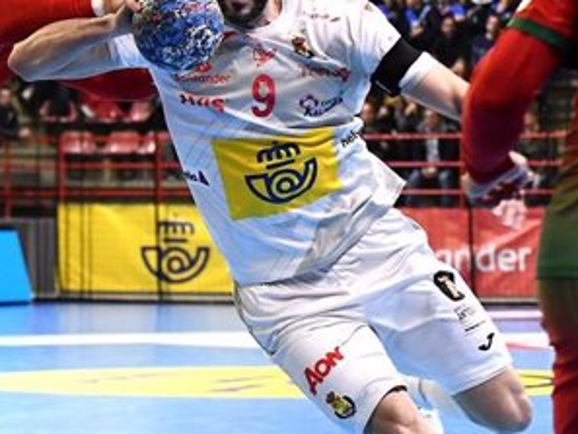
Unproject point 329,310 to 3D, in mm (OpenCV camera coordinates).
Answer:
(126, 289, 6306)

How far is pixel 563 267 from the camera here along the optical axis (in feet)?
14.0

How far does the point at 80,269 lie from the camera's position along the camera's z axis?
2359 centimetres

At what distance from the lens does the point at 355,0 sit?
654cm

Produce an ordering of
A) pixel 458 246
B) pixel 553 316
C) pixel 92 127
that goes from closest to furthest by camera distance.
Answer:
pixel 553 316 → pixel 458 246 → pixel 92 127

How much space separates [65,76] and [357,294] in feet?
3.74

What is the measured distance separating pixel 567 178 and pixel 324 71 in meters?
2.21

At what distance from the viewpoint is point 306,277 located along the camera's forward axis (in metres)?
6.39

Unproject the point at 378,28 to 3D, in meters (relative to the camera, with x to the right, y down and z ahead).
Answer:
(0.28, -0.60, 6.43)

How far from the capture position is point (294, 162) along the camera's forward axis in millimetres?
6463

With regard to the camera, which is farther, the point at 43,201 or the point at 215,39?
the point at 43,201

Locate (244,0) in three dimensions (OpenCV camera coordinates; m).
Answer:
(-0.14, -0.68, 6.42)

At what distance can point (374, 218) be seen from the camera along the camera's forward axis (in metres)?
6.52

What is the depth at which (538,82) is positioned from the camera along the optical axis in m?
4.25

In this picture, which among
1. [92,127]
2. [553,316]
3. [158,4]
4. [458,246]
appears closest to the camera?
[553,316]

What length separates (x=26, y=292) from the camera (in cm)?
2278

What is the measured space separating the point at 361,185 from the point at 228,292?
16.5m

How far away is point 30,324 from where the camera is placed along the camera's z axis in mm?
19461

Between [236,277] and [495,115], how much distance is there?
231 centimetres

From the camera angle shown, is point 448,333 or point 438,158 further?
point 438,158

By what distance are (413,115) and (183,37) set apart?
1817cm

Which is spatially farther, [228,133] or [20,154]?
[20,154]

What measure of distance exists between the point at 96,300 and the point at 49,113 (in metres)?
4.61
